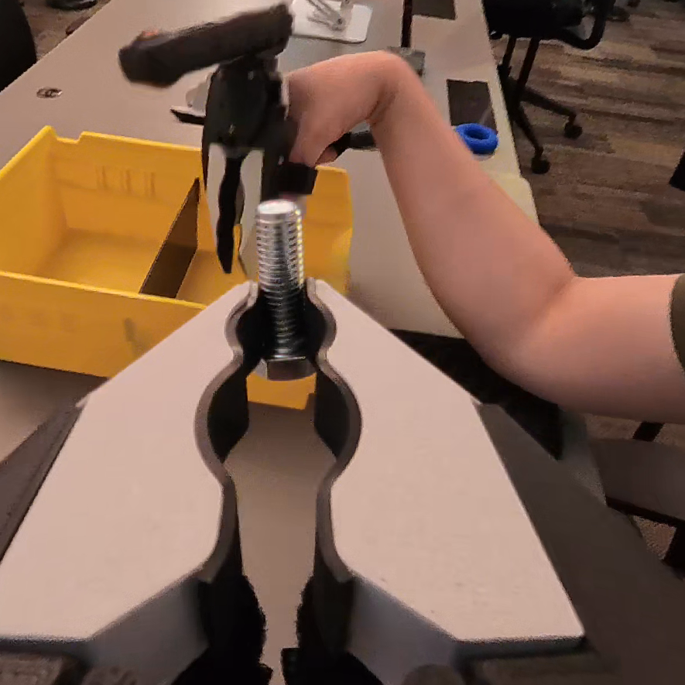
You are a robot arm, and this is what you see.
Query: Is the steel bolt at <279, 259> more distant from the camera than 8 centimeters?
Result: Yes.
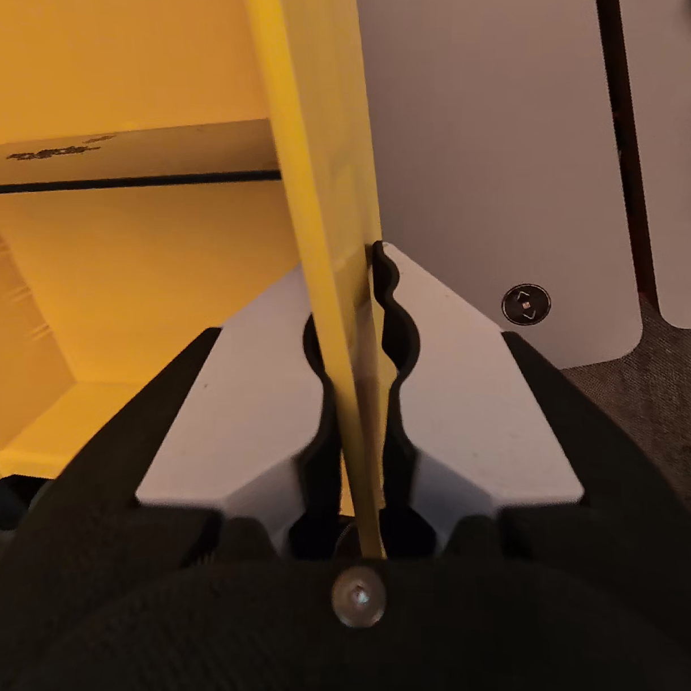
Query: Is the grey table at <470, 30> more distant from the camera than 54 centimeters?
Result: No.
